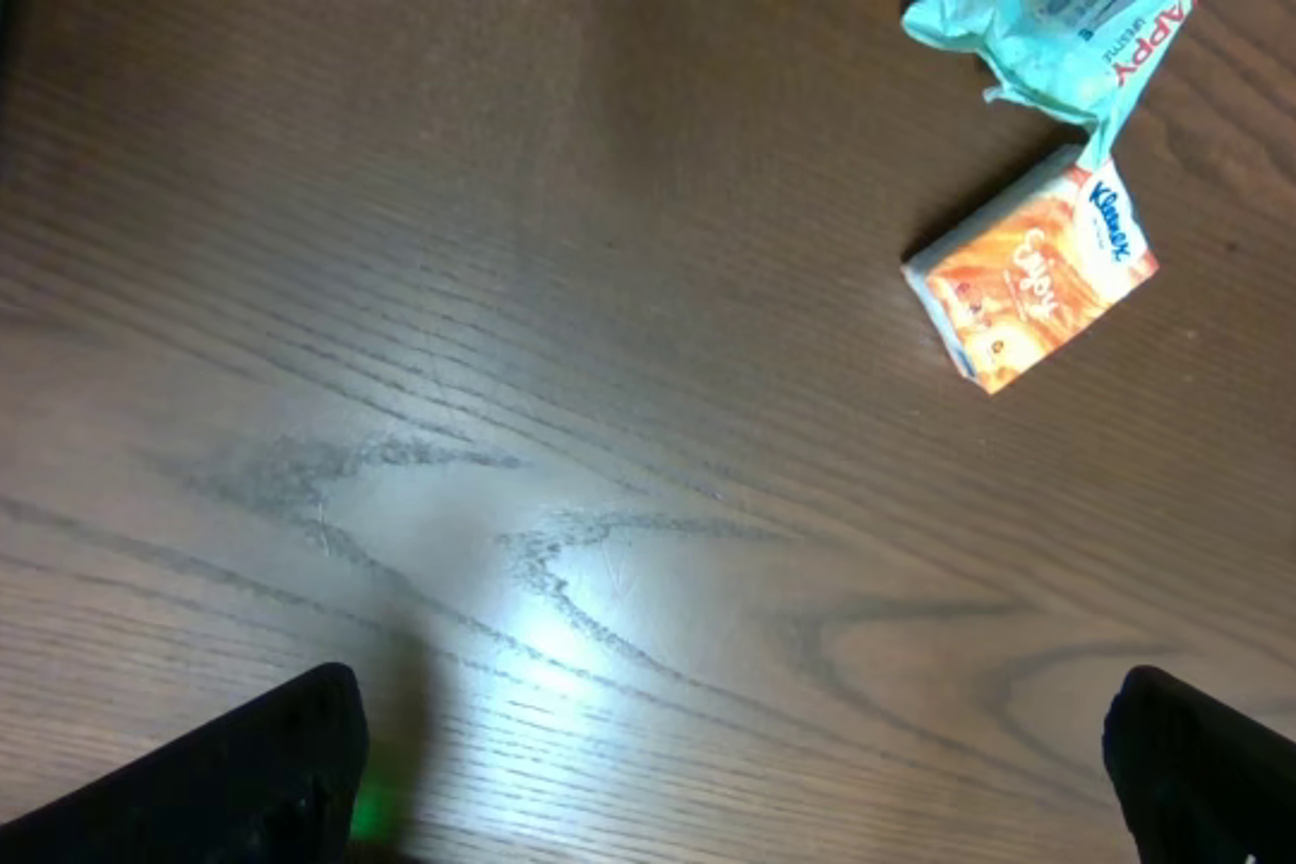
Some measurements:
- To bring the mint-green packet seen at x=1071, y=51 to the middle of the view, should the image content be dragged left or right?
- Left.
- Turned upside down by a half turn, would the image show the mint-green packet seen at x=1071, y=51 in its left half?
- Yes.
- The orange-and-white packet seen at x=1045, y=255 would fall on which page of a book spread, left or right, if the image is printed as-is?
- Right.
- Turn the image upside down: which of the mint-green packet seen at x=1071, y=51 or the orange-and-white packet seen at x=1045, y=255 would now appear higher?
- The orange-and-white packet.
